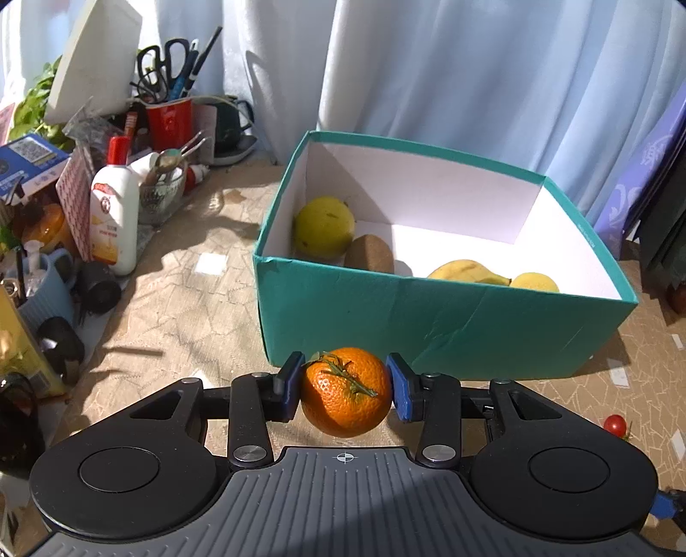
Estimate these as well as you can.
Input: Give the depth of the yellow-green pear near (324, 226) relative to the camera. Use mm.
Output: Estimated at 287 mm.
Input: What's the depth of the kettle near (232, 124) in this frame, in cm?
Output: The kettle near (232, 124) sits about 48.1 cm away.
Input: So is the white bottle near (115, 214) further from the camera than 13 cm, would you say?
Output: yes
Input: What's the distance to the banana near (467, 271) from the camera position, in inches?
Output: 11.5 in from the camera.
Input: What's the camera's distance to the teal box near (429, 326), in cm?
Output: That's 19.0 cm.
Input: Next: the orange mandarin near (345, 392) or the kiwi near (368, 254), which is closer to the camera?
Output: The orange mandarin is in front.
